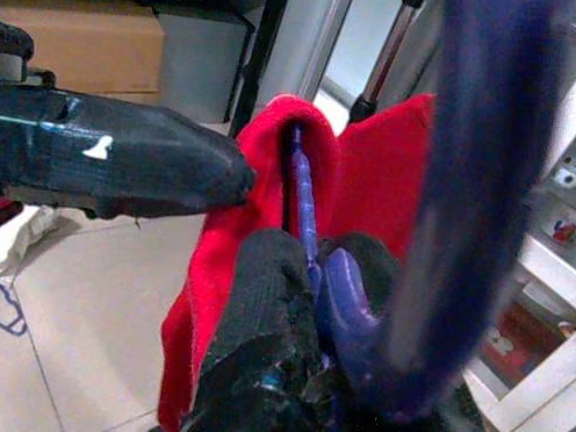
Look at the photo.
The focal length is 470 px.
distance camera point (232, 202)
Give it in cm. About 12.6 centimeters.
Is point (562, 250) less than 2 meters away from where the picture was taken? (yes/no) yes
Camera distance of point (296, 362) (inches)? Estimated at 2.4 inches.
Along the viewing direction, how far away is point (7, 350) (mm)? Roughly 906 millimeters from the viewpoint.
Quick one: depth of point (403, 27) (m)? Roughly 0.544 meters from the viewpoint.
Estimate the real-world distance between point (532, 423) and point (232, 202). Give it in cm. roughly 113.3 centimeters
